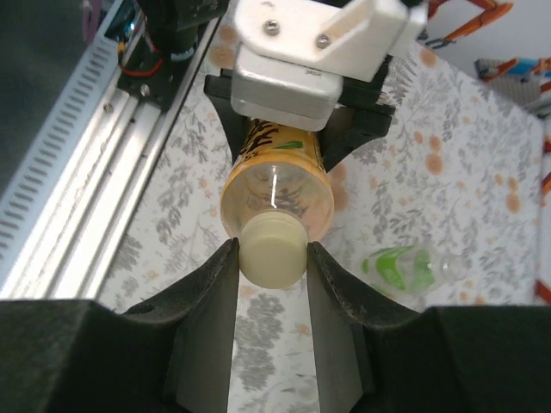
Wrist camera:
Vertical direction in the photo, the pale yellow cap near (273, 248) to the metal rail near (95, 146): up.
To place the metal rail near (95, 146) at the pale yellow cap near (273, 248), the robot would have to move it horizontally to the right in the image.
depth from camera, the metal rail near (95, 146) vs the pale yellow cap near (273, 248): farther
